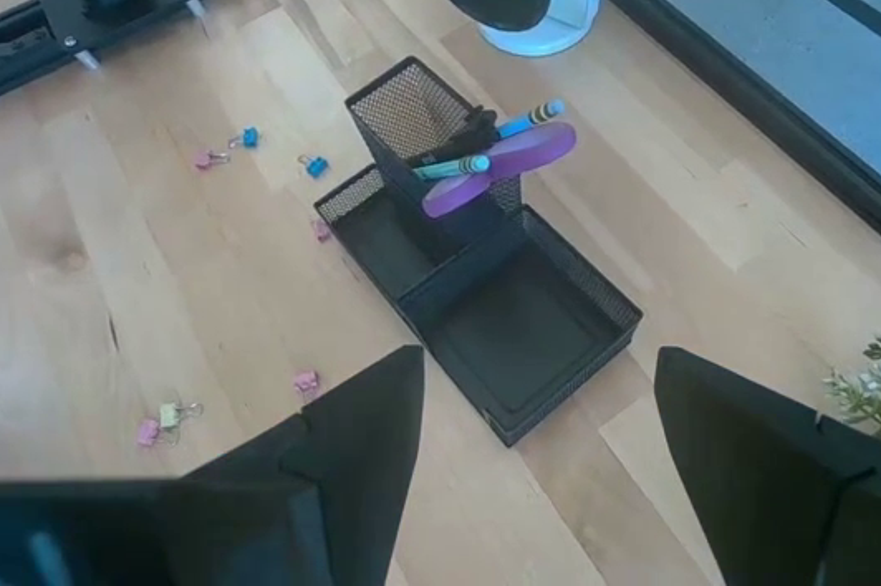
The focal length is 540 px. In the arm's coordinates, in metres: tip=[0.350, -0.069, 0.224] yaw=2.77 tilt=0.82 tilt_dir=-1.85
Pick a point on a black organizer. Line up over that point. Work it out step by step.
Black organizer: pixel (484, 288)
Spot straight below the gripper: (556, 492)
Offset right in the image ~ -0.044 m
Offset up in the image ~ 0.132 m
Image right, in the arm's axes = (cos(yaw), sin(yaw)) = (cos(2.77), sin(2.77)) = (-0.932, 0.363)
Image up, in the arm's axes = (-sin(yaw), cos(yaw)) = (-0.363, -0.932)
Move = offset right * image right + offset up * image up = -0.044 * (-0.932, 0.363) + 0.132 * (-0.363, -0.932) = (-0.007, -0.139) m
Goal = tip + move = (0.350, -0.069) + (-0.007, -0.139) = (0.343, -0.208) m
Distance to move = sqrt((-0.007)**2 + (-0.139)**2) = 0.139 m
Lined up to begin with (within 0.02 m)? 0.139 >= 0.02, so no
